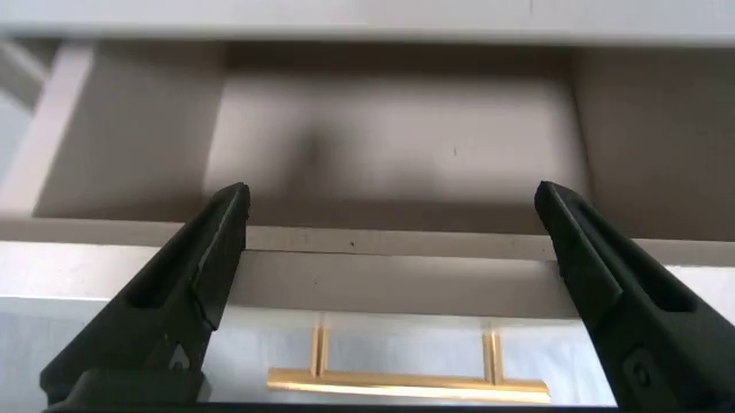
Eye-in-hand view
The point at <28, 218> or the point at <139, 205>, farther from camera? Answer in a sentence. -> The point at <139, 205> is farther.
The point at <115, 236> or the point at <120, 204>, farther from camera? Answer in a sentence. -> The point at <120, 204> is farther.
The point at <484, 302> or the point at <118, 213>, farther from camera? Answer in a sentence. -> The point at <118, 213> is farther.
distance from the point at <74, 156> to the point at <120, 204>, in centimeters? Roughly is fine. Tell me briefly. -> Just about 4cm.
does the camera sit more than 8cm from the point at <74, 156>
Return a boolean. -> True
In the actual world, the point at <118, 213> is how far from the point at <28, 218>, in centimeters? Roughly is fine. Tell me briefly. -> Roughly 5cm in a straight line.
